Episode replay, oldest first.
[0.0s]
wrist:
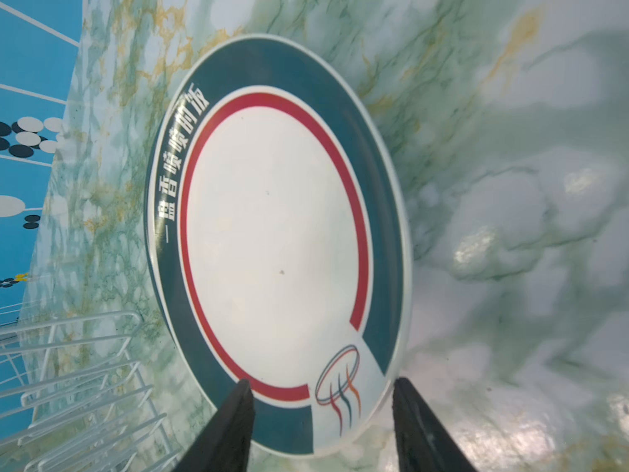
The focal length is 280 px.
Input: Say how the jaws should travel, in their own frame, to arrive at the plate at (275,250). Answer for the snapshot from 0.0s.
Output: 2cm left, 1cm up and 7cm forward to get there.
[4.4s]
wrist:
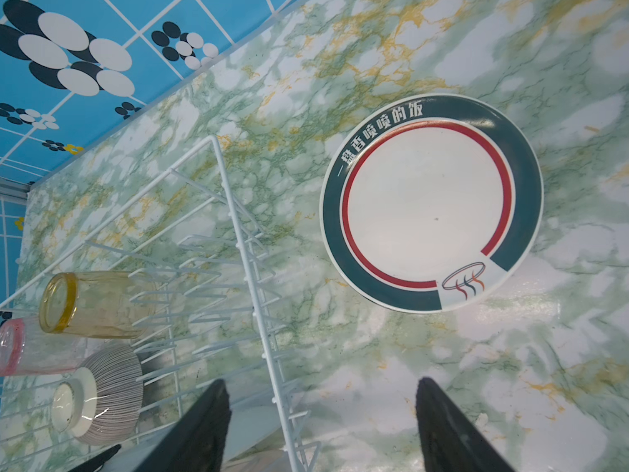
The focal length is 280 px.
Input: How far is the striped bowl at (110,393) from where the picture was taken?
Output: Estimated at 33cm.
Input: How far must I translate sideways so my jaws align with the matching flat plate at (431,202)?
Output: It's 10cm right.
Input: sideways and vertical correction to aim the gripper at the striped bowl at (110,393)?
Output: Adjust 24cm left and 22cm down.
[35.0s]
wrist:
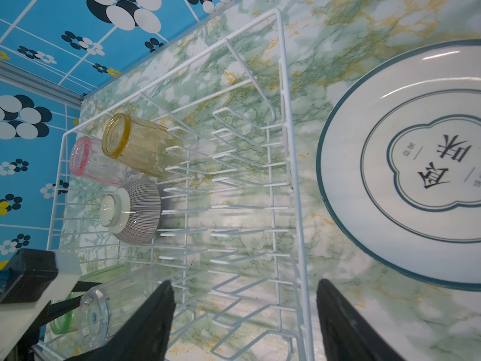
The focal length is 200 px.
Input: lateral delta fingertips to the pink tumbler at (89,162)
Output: 26cm left or so.
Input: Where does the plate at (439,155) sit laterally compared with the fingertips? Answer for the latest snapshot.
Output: About 16cm right.
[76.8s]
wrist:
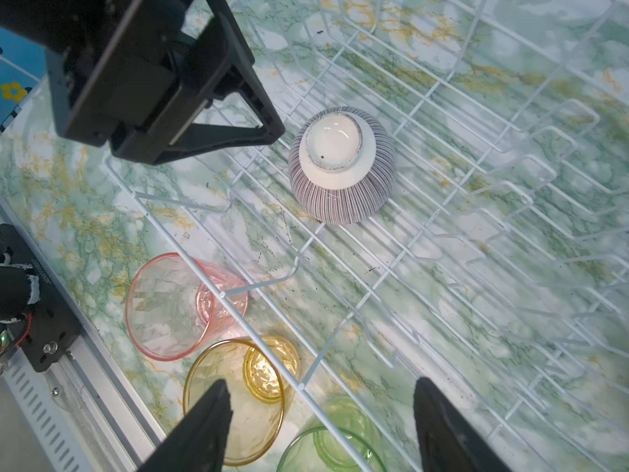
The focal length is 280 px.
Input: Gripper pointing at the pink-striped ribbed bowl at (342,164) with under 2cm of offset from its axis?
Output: No.
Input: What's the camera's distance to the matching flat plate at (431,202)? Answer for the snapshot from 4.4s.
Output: Looks like 25cm.
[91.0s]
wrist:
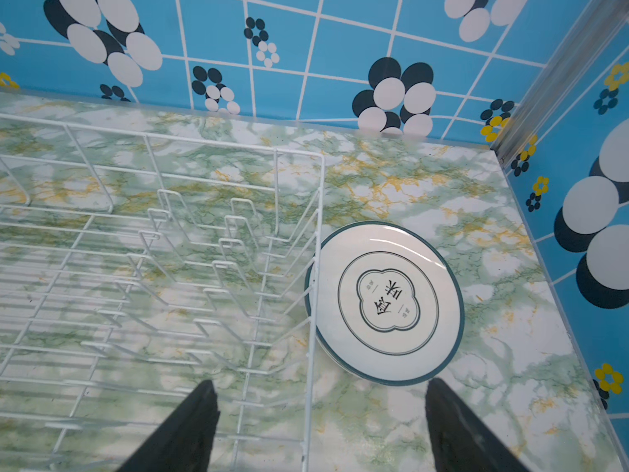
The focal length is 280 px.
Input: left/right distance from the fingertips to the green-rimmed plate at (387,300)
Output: Around 8cm right.
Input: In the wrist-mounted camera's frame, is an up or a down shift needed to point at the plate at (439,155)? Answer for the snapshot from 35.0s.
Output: It's up.
